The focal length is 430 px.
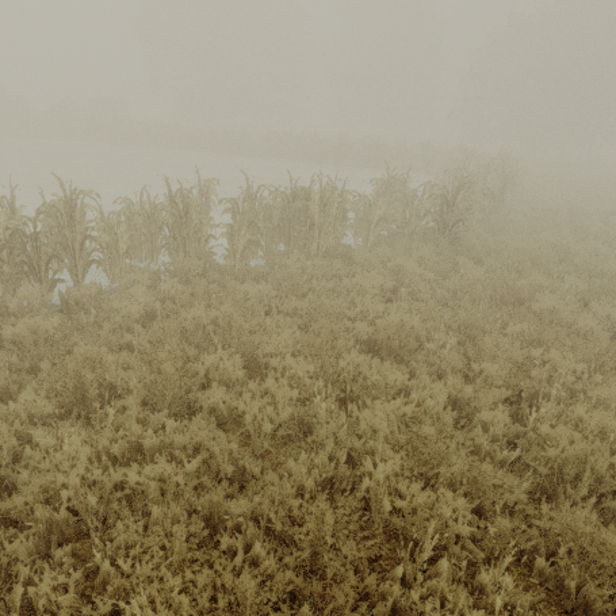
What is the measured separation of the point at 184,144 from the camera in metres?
32.0

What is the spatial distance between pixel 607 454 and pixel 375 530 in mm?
2122

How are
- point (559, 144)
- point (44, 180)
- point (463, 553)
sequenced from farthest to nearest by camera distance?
point (559, 144), point (44, 180), point (463, 553)

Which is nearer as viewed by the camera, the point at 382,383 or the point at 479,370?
the point at 382,383

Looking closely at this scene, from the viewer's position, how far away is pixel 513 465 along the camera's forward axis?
4765mm

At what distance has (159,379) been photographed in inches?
179

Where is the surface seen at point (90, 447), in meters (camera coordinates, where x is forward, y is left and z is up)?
(3.82, 2.02, -1.29)

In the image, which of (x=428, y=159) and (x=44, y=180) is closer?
(x=44, y=180)

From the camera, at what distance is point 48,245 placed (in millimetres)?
6634

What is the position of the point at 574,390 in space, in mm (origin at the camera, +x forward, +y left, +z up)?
(5792, -3342, -1050)

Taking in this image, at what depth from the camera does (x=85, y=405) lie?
15.1 feet

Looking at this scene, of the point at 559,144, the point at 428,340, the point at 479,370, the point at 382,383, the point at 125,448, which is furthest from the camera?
the point at 559,144

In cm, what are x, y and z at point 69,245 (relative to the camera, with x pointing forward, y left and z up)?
(738, 426, 111)

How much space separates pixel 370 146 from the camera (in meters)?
28.0

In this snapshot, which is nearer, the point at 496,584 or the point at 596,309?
the point at 496,584

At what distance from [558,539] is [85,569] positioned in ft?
12.3
